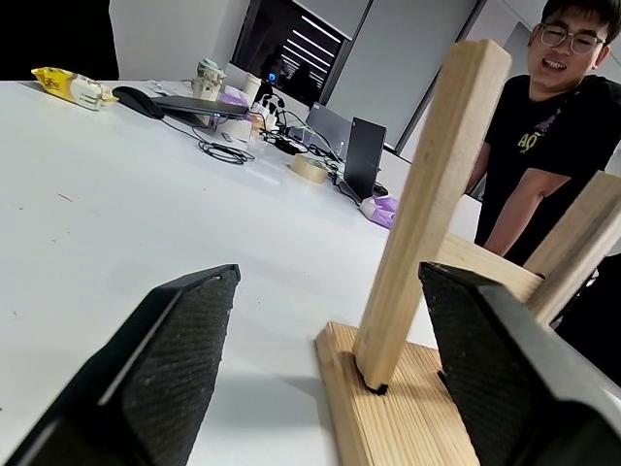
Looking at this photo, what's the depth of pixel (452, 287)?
3.0 in
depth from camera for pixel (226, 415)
6.7 in
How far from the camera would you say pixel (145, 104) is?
24.6 in
